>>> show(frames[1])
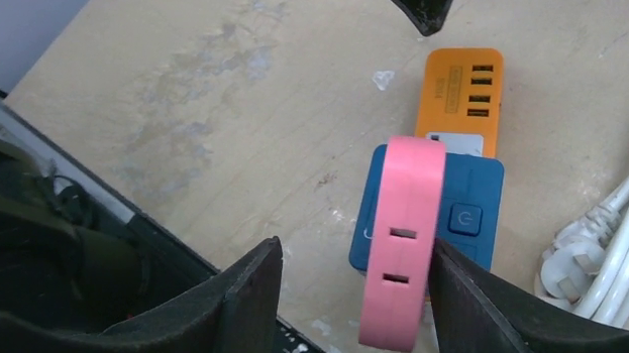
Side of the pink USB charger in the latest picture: right.
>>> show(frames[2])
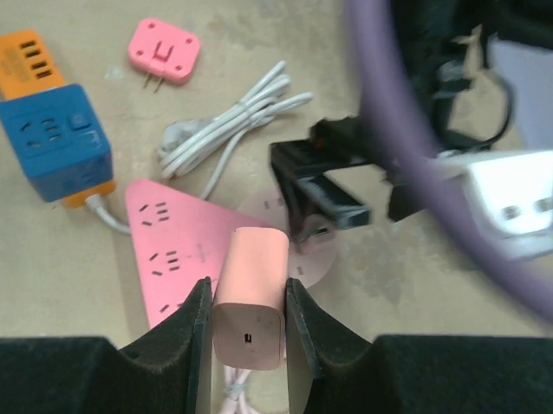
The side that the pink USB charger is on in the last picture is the left.
